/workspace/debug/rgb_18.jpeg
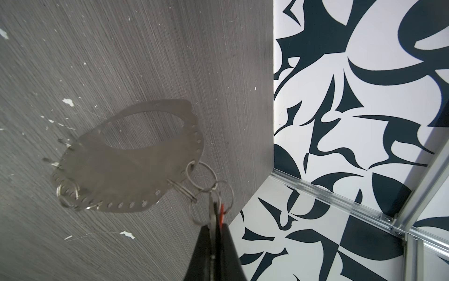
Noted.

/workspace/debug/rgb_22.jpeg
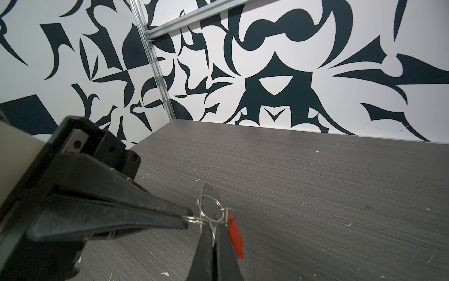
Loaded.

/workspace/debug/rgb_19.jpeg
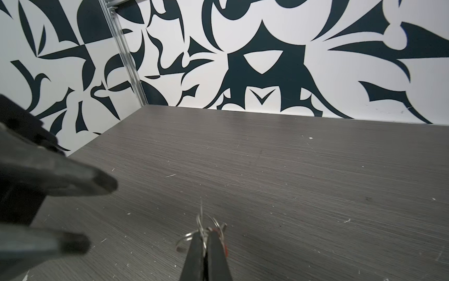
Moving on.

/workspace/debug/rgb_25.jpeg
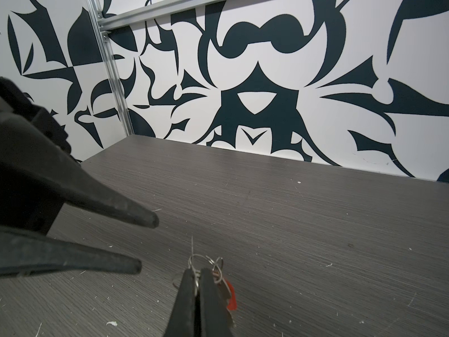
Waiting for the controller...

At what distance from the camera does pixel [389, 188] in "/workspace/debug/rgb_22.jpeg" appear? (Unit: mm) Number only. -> 322
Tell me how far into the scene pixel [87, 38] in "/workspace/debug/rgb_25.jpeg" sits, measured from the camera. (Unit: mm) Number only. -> 632
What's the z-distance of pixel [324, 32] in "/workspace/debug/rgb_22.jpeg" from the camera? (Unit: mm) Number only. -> 424
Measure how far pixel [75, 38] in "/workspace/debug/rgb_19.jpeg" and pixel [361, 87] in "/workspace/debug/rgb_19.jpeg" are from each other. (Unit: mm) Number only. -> 909
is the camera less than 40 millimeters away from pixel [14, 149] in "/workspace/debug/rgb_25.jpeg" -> no
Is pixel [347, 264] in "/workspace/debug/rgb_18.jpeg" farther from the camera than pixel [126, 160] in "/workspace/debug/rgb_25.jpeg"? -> no
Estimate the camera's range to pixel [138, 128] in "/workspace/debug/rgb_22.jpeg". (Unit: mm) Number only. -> 797
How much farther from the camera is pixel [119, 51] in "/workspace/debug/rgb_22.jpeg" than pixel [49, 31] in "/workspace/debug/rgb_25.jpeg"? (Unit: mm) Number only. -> 153
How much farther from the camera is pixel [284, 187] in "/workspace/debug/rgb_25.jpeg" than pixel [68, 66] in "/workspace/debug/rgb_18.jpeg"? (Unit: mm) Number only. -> 303
